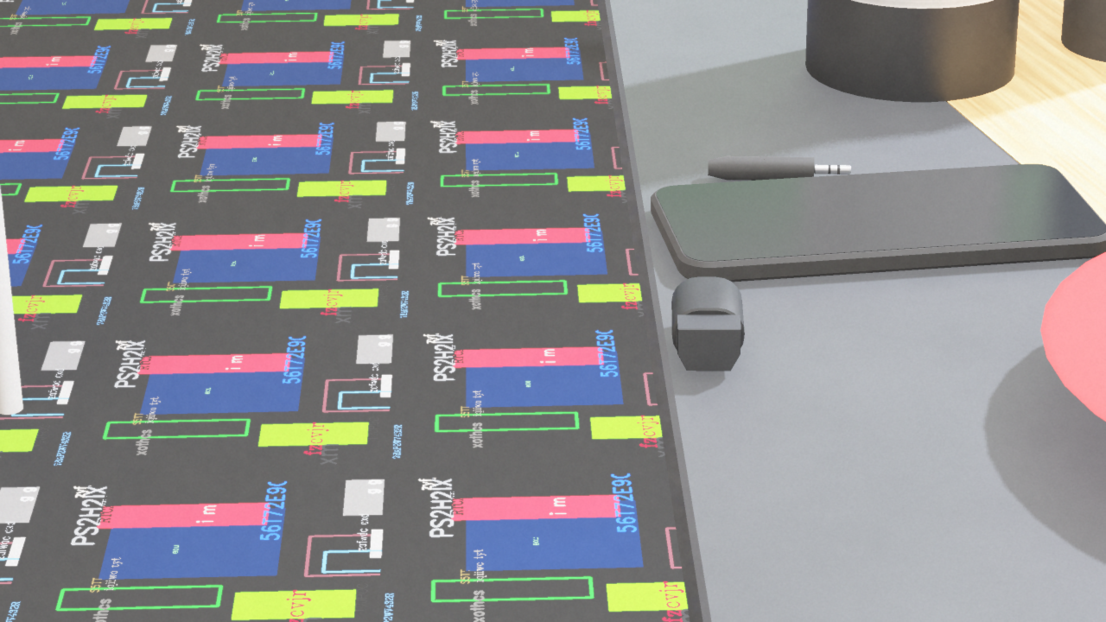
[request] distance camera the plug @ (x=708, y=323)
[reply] 841 millimeters
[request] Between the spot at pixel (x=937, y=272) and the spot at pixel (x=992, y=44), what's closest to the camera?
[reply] the spot at pixel (x=937, y=272)
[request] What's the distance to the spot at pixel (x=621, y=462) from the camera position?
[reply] 2682 millimeters
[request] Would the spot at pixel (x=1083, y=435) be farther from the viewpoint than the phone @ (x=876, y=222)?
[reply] no
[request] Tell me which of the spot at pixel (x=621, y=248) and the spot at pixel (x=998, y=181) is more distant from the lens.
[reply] the spot at pixel (x=621, y=248)
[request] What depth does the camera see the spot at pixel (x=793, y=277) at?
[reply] 913 millimeters
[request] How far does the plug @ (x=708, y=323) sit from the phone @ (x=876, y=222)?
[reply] 122 millimeters
